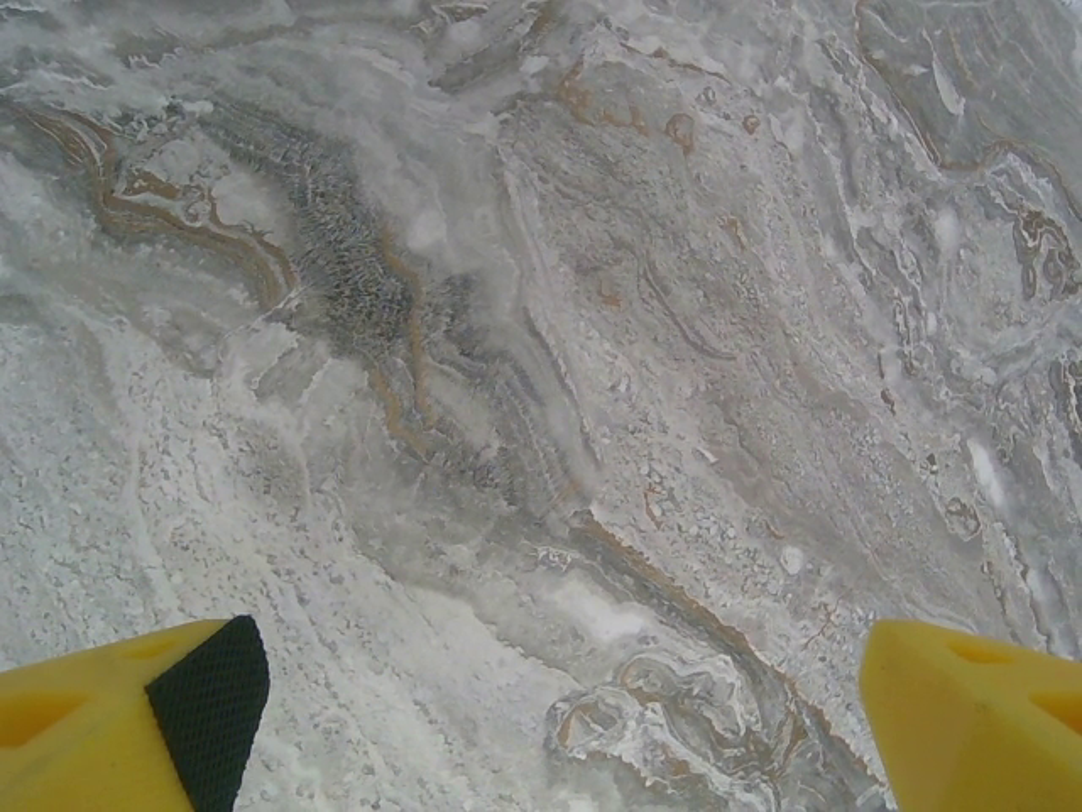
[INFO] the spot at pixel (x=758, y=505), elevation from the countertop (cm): 0
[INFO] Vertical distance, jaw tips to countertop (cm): 12
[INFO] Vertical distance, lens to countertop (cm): 21
